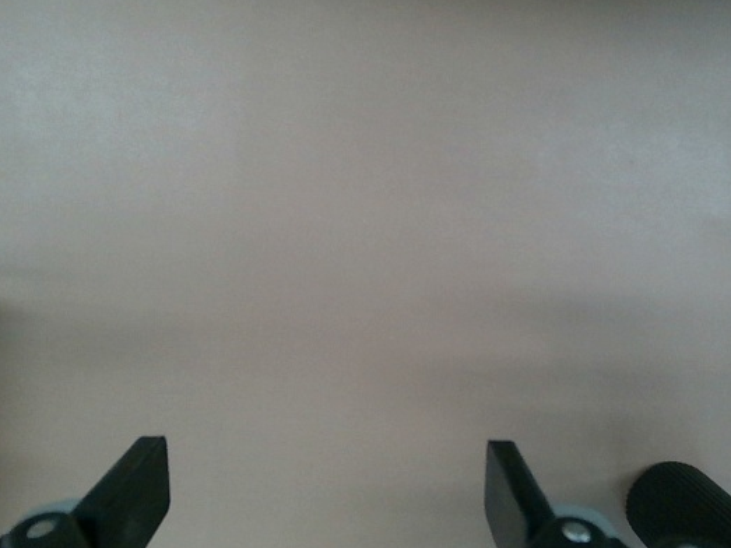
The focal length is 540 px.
So how far is the spot at pixel (702, 150) from the spot at pixel (241, 183) in inches? Roughly is fine. Answer: 18 in
i need the depth for the spot at pixel (379, 434)
Answer in inches. Roughly is fine. Answer: 22 in
What depth would a depth sensor at the camera report for the spot at pixel (241, 183) in inches? Roughly is fine. Answer: 20 in
Estimate the camera's range to the spot at pixel (58, 175). Answer in inches. Roughly is fine. Answer: 20 in
How far is the spot at pixel (196, 387) from me, looking through this camera in inches? Roughly is fine. Answer: 21 in
So how far away from us is the spot at pixel (119, 359) in this picture in inches? Roughly is fine. Answer: 21 in
What is the distance between the camera and the spot at pixel (702, 150) in inches? Roughly is fine. Answer: 20 in
